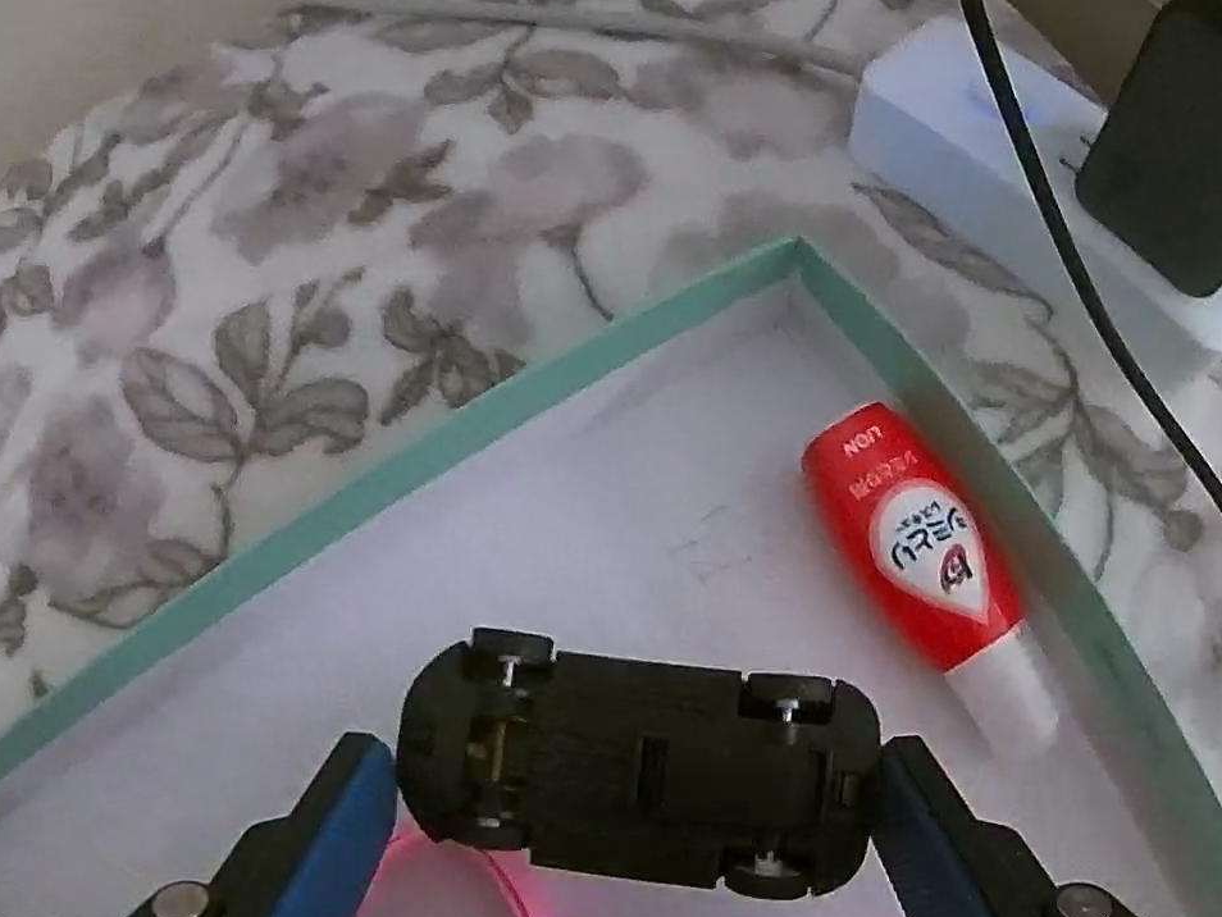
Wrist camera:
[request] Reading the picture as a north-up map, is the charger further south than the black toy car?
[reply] no
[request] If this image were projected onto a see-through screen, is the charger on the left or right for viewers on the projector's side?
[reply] right
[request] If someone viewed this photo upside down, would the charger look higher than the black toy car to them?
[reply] no
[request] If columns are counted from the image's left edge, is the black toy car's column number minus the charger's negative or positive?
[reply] negative
